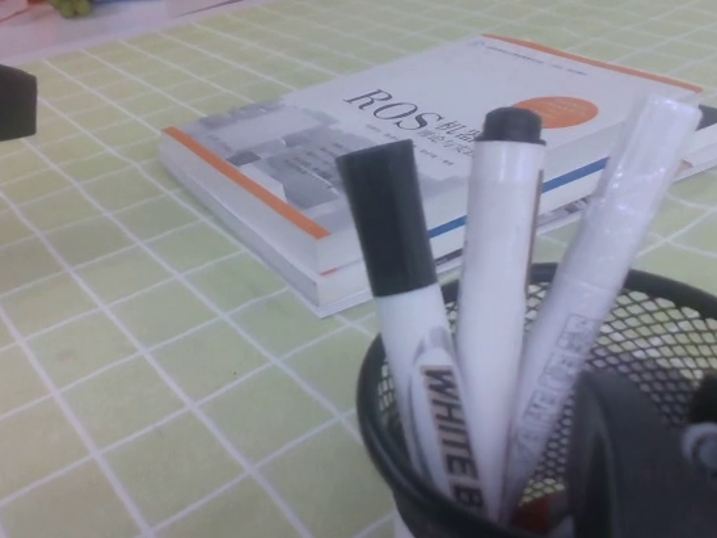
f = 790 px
Which object has the greater depth, the surface at 399,303 or the surface at 271,12? the surface at 271,12
At what distance from the camera does the surface at 125,62 appear in mm? No need to be exact. 738 millimetres
Give the depth of the surface at 408,260 relative to the camera. Give it in mm. No need to be exact. 164 millimetres
Estimate how far from the lens the surface at 493,207 is. Give it in mm. No need to be exact. 174 millimetres
Give me the direct distance from the surface at 399,303 to the surface at 125,62. Give it in mm. No need to be exact. 647 millimetres
How far does the surface at 580,201 lie from the point of view of this shot in mm? No need to be exact. 428 millimetres
What is the direct line distance between the surface at 580,201 and the surface at 408,260 in mm? No need to be exact. 287 millimetres
